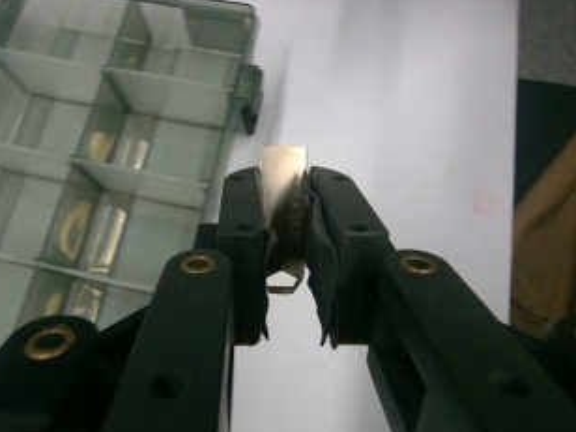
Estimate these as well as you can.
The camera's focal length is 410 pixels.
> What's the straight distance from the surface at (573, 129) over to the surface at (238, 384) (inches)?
11.5 in
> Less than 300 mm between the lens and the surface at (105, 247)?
yes
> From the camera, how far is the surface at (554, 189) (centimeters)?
27.9 cm
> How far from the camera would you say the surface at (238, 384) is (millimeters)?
192 mm
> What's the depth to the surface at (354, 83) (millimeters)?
240 mm
